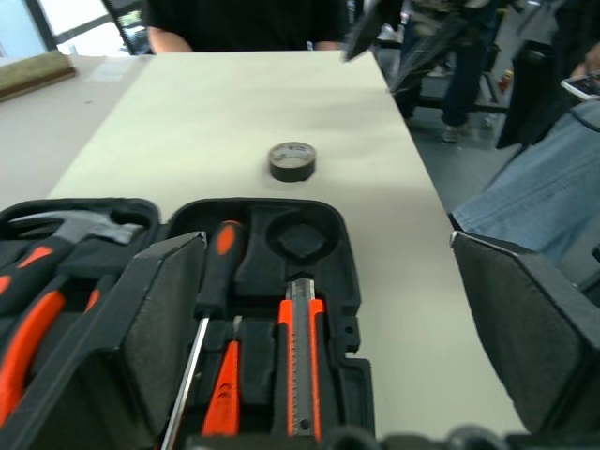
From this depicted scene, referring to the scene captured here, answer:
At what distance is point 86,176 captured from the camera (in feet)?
1.280

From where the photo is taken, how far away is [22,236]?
0.295m

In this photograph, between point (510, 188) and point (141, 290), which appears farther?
point (510, 188)

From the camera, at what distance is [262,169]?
1.304ft

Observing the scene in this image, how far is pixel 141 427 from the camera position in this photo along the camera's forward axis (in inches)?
2.69

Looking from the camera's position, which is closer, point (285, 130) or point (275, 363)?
point (275, 363)

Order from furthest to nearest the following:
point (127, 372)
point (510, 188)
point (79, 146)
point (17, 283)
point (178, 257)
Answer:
point (510, 188), point (79, 146), point (17, 283), point (178, 257), point (127, 372)

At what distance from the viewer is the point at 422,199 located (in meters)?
0.357

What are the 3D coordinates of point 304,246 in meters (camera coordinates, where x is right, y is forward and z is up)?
(0.003, 0.287, -0.014)

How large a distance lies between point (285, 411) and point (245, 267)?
101 millimetres

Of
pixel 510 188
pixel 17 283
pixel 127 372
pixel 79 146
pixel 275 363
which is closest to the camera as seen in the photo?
pixel 127 372

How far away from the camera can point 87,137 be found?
0.456 meters

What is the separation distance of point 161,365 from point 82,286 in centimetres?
22.4

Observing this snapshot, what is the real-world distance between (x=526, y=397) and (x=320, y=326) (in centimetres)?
16.4

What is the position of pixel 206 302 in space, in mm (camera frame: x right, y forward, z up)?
(-59, 237, -48)

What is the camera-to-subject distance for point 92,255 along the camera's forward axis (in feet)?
0.880

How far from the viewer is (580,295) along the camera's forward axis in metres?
0.065

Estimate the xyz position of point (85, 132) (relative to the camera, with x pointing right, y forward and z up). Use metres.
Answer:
(-0.270, 0.464, 0.121)

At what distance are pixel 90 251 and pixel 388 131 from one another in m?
0.347

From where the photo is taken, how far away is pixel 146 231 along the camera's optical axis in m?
0.287

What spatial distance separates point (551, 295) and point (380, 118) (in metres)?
0.448

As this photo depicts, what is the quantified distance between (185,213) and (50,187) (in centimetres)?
18.5

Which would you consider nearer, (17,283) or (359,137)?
(17,283)
